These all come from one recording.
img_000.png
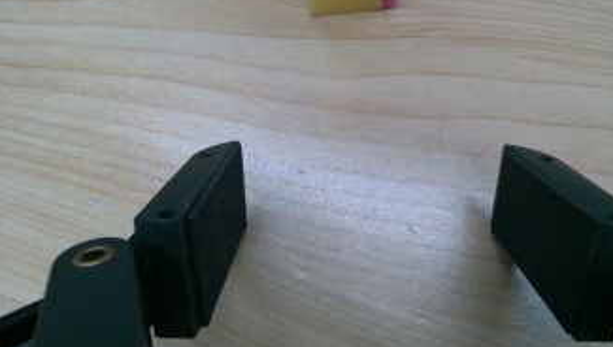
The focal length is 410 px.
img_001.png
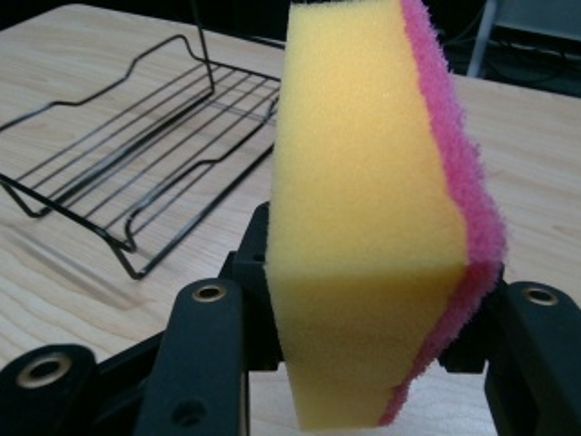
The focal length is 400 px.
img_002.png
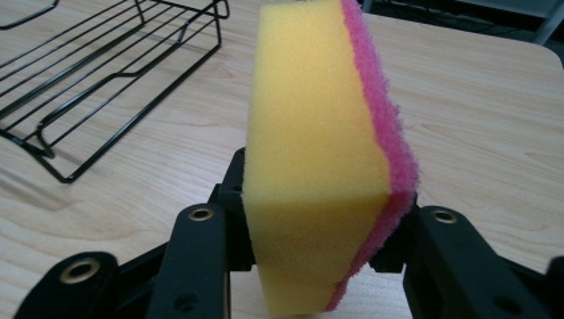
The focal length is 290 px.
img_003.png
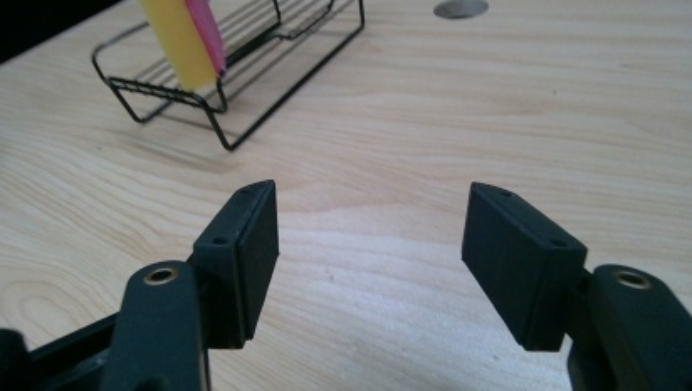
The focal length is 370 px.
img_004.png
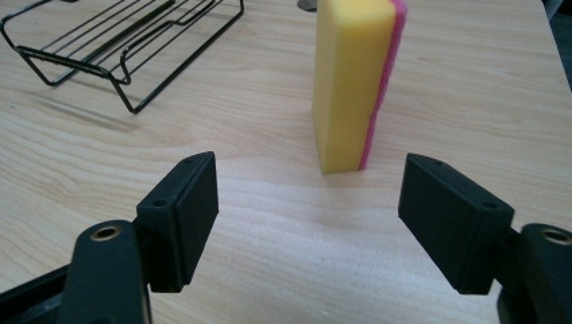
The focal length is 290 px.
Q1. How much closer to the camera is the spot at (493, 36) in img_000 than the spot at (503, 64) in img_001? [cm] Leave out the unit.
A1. 159.9

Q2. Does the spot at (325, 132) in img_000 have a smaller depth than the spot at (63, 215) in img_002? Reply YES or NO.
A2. YES.

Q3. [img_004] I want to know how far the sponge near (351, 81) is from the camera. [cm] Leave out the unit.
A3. 14.2

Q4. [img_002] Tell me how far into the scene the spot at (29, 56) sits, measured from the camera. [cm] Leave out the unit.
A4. 29.6

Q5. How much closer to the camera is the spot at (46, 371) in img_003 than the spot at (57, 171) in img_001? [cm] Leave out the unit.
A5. 27.2

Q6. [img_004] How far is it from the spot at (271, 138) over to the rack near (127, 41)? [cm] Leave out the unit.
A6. 23.4

